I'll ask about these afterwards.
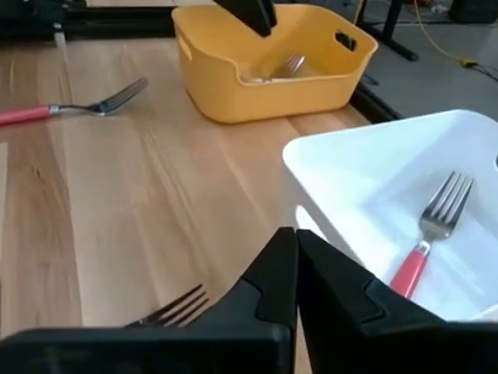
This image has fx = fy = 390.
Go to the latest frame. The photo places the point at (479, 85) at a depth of 104.8 inches.
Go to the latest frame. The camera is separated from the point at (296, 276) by 3.0 inches.
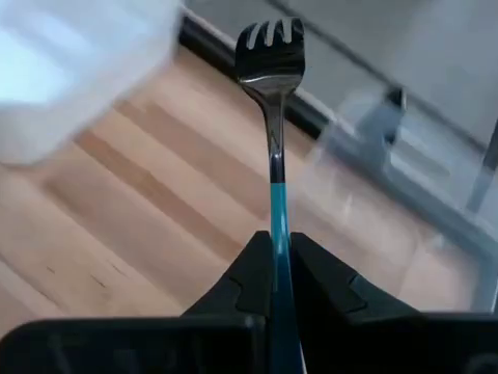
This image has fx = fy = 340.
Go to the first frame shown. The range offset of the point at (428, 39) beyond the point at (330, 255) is 124.7 inches.
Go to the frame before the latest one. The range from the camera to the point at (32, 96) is 16.0 inches.
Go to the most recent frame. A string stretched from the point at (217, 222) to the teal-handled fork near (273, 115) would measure 6.8 inches.
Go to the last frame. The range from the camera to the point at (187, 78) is 12.3 inches.
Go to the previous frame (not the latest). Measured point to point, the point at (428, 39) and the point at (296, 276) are 147.4 inches apart.
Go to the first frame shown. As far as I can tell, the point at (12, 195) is 11.8 inches from the camera.
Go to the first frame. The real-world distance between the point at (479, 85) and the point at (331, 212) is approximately 114.3 inches.
